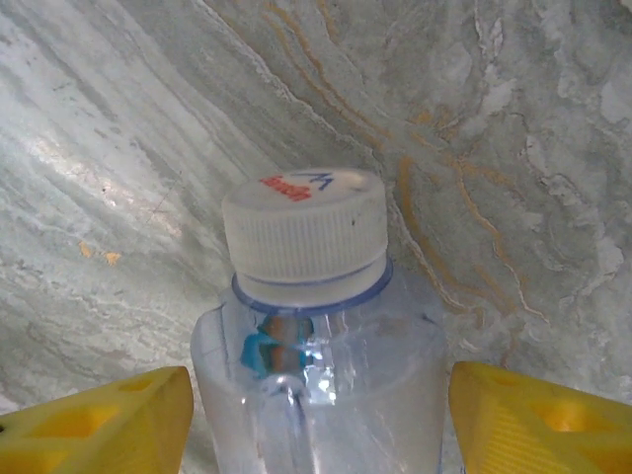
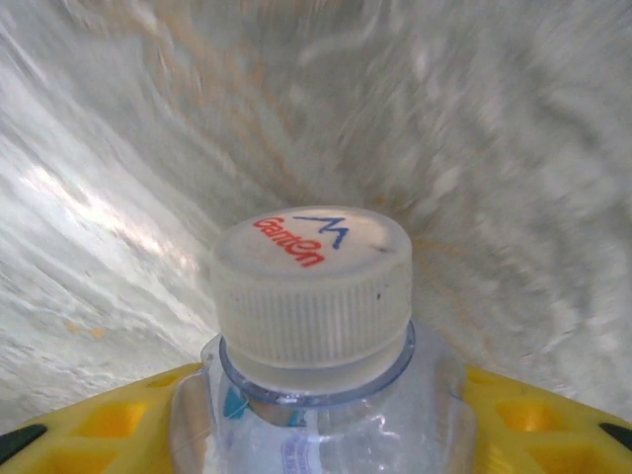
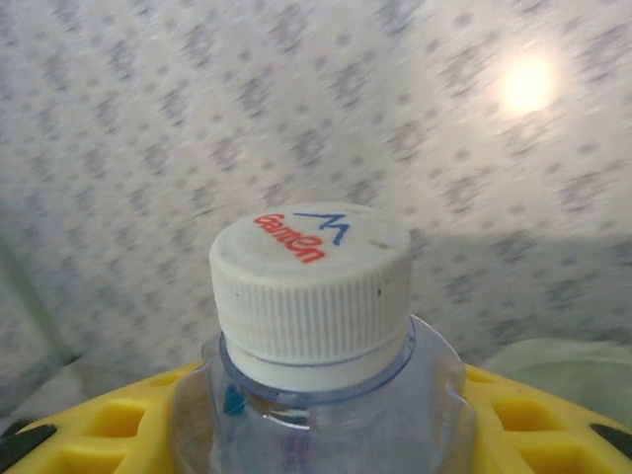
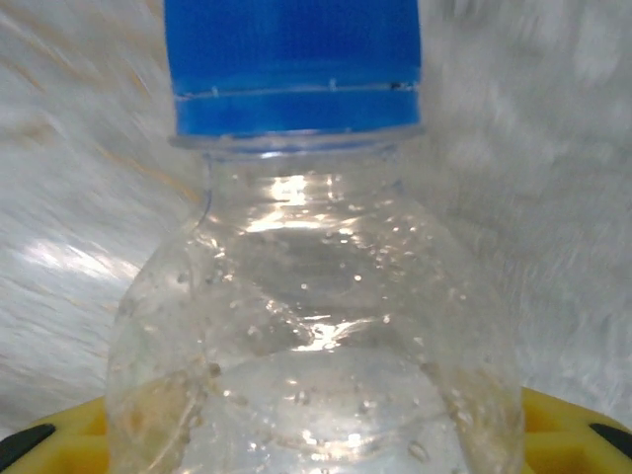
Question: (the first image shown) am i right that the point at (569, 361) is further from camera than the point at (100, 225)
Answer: yes

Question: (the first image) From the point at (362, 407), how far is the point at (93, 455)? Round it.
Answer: 5 centimeters

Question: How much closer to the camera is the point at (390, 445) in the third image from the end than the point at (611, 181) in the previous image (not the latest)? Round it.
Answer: 31 centimeters

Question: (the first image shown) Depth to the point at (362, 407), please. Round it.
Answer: 7 centimeters

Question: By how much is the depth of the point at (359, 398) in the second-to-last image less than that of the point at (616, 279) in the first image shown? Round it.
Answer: 4 centimeters

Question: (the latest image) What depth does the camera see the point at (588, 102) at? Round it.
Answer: 10 centimeters

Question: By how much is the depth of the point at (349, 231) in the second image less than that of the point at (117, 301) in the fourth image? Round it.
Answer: 3 centimeters

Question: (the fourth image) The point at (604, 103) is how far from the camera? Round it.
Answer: 10 centimeters

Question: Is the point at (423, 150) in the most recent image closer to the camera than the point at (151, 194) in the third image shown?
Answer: yes

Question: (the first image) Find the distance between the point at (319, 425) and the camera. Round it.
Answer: 7 centimeters

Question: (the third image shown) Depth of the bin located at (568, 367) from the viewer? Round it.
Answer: 31 centimeters

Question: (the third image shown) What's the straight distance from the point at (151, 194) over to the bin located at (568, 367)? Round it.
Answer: 55 centimeters

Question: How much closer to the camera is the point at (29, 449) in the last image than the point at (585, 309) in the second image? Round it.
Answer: 6 centimeters

